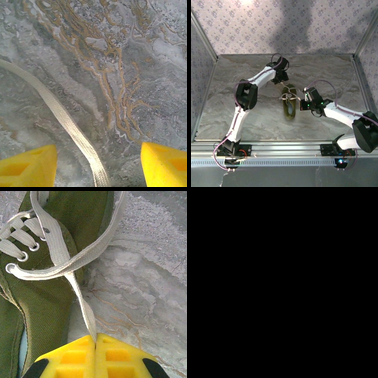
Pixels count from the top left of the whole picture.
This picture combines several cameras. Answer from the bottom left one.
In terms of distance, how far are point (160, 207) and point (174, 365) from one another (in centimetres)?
14.2

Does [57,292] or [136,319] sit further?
[136,319]

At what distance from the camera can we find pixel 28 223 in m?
0.114

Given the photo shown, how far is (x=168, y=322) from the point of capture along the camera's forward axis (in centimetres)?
13.1

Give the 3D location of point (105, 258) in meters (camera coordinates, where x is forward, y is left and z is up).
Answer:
(0.157, -0.013, 0.027)

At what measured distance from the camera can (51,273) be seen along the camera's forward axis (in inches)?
3.29

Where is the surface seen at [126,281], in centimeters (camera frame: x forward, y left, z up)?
(14.8, -3.1, 0.3)

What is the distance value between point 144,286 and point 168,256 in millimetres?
34

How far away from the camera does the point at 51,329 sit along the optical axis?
11.3 cm

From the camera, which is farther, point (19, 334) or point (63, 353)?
point (19, 334)

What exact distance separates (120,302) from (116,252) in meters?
0.050

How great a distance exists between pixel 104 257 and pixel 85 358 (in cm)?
11.0

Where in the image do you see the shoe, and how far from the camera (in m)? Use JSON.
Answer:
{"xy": [39, 300], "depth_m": 0.107}

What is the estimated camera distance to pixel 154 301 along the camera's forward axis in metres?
0.137

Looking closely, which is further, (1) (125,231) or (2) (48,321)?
(1) (125,231)

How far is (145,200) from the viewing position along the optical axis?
15.1 cm

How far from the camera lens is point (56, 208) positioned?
12.6cm

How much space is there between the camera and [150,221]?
0.481ft
